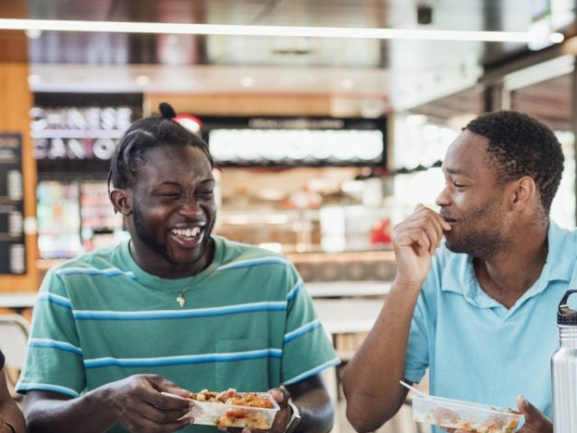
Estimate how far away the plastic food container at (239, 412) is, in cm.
177.8
